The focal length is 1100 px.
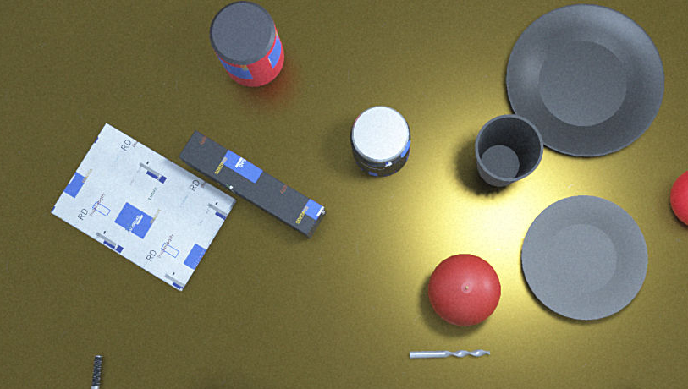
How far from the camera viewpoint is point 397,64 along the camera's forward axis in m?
1.32

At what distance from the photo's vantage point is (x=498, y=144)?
4.235ft

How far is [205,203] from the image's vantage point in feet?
4.24

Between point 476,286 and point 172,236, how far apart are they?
1.184 ft

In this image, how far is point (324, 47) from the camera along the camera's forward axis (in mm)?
1326

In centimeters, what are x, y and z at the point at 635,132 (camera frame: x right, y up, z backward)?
(33.8, 7.2, -127.5)

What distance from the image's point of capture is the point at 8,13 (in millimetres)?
1350

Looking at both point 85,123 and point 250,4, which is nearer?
point 250,4

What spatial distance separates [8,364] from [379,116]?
1.727ft

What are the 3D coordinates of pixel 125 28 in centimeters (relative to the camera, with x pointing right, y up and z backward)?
(-26.7, 20.3, -134.1)

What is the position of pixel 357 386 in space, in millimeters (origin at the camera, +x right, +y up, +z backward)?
(16, -222, -1267)

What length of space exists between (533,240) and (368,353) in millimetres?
231

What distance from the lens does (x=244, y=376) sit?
50.18 inches

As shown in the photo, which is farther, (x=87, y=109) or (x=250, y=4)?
(x=87, y=109)

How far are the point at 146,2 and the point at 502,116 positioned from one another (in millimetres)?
465

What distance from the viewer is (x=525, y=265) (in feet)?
4.13

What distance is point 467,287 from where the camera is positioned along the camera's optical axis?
46.95 inches

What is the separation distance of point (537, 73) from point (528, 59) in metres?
0.02

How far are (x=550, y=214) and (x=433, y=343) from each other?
0.662ft

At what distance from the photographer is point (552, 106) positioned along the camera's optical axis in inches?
51.17
